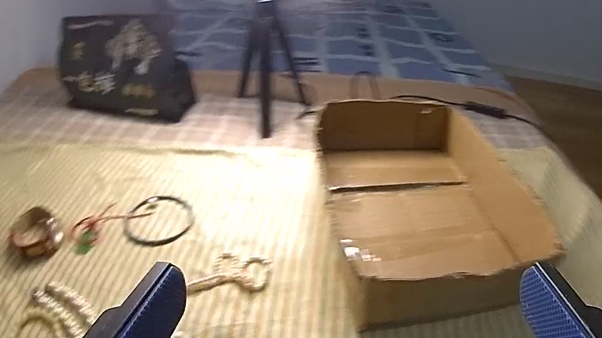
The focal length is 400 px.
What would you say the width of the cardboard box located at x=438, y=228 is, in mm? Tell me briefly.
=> Side to side, the width of the cardboard box located at x=438, y=228 is about 181 mm.
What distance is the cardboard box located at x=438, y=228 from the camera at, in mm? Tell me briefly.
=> From the viewpoint of this photo, the cardboard box located at x=438, y=228 is 370 mm away.
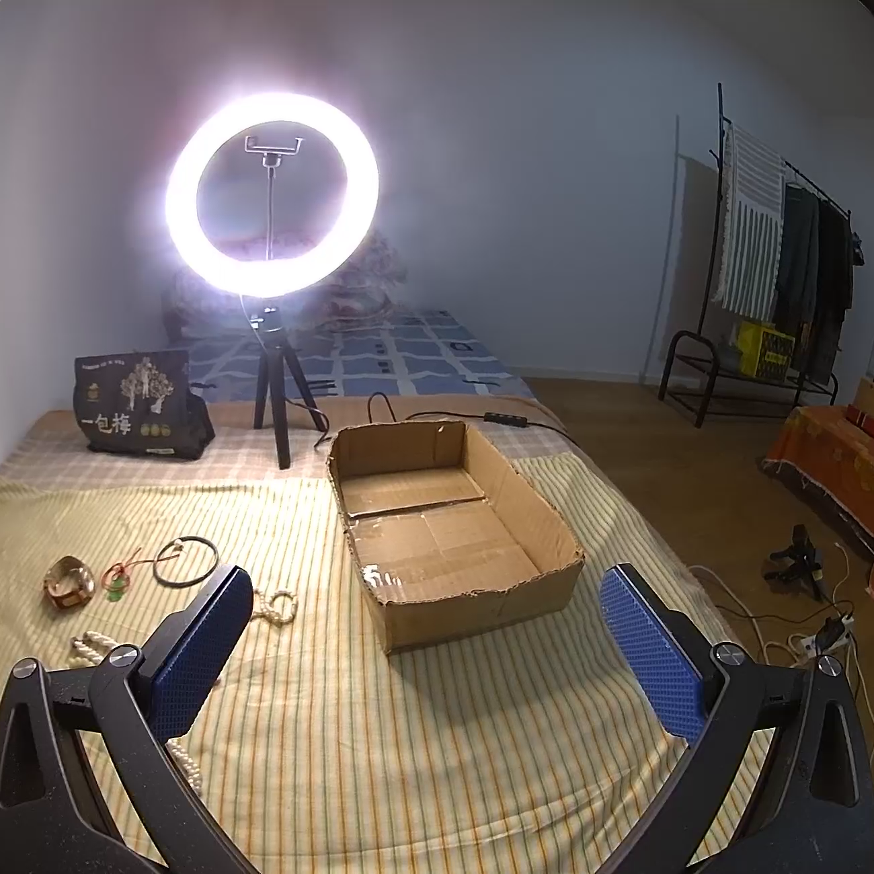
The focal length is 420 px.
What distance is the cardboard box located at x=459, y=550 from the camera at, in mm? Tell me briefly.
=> From the viewpoint of this photo, the cardboard box located at x=459, y=550 is 383 mm away.
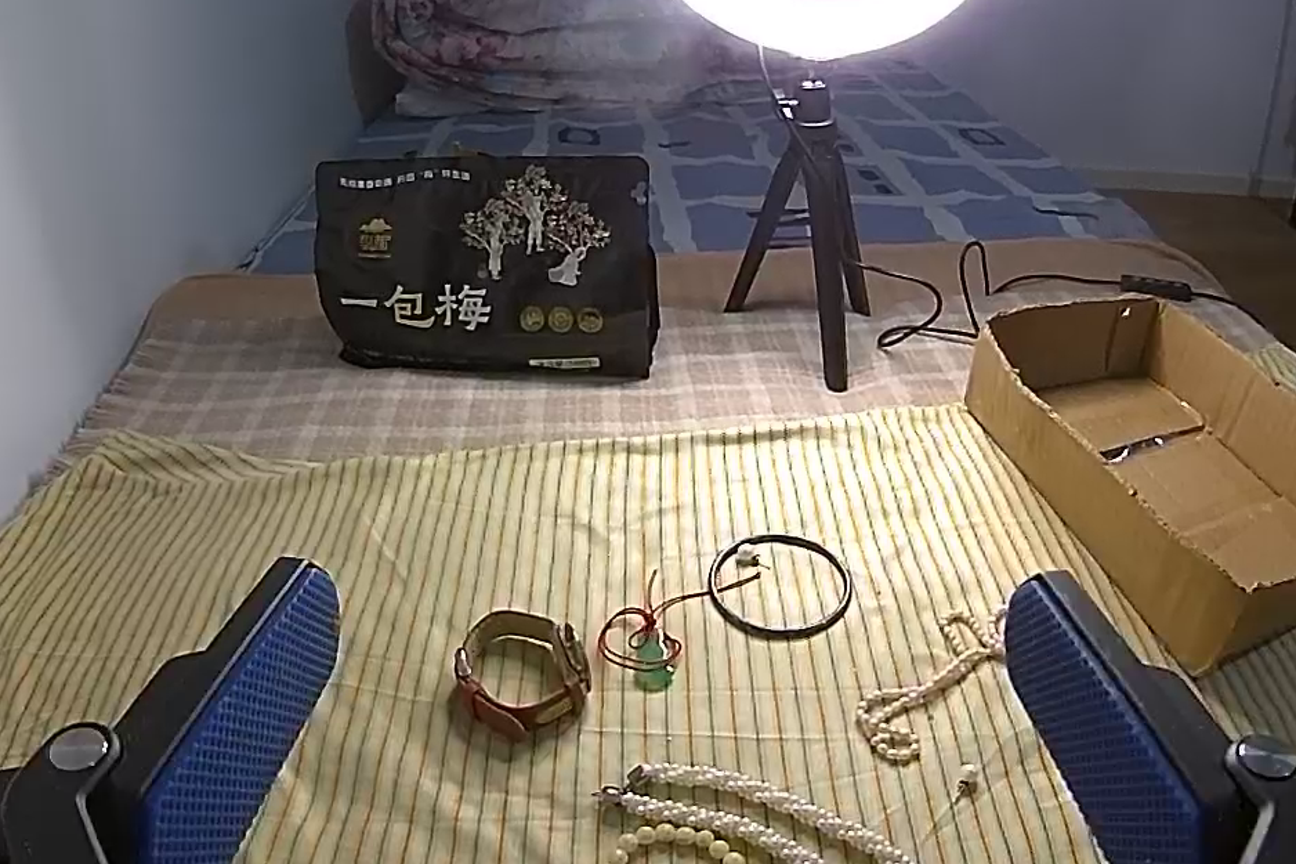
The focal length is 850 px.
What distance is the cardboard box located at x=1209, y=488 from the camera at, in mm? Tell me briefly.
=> From the viewpoint of this photo, the cardboard box located at x=1209, y=488 is 438 mm away.
